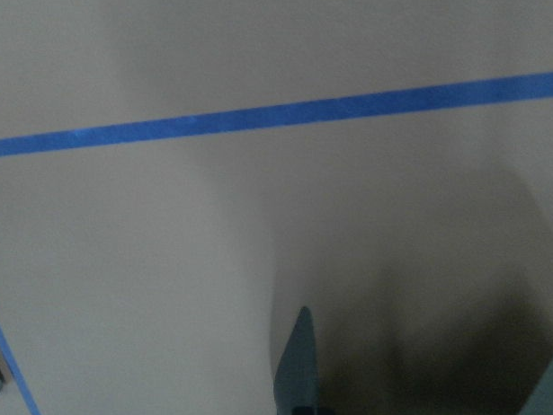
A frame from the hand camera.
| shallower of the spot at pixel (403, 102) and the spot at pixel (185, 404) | the spot at pixel (403, 102) |
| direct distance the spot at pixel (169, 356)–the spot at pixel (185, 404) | 38 millimetres |
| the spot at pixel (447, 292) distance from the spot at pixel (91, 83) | 194 millimetres |
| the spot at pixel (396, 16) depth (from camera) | 156 millimetres |
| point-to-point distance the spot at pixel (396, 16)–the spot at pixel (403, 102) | 32 millimetres |
